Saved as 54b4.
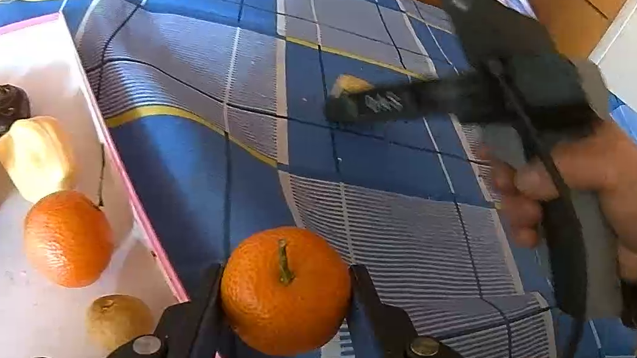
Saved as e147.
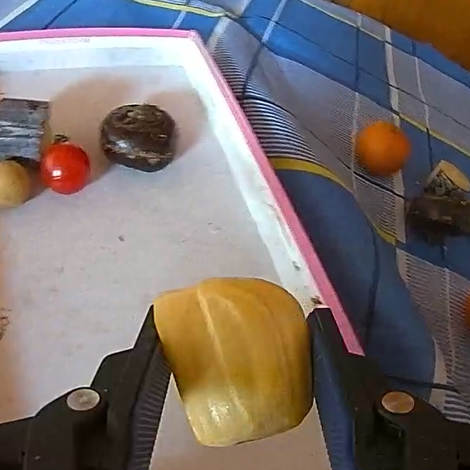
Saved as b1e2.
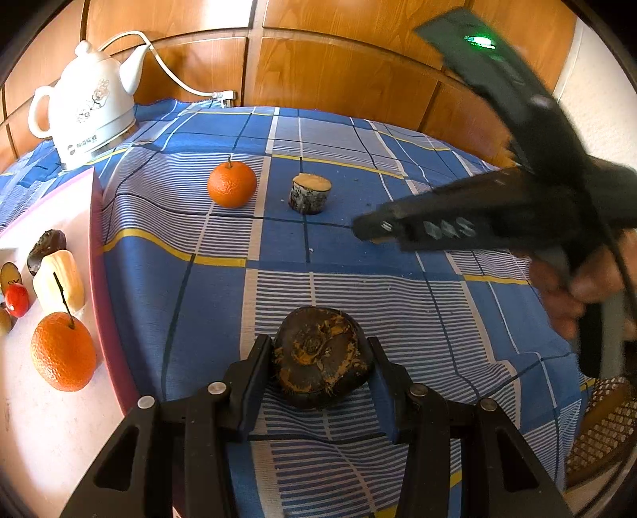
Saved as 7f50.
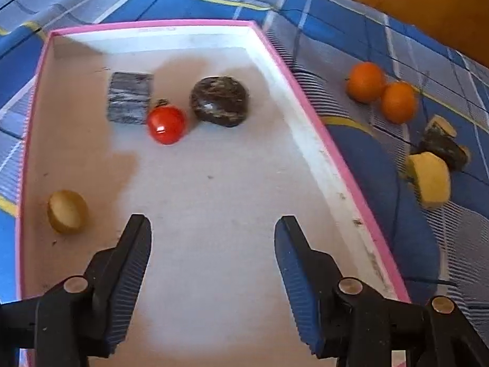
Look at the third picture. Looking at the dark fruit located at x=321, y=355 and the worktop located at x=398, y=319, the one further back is the worktop.
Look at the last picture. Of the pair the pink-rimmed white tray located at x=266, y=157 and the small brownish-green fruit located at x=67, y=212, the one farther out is the pink-rimmed white tray.
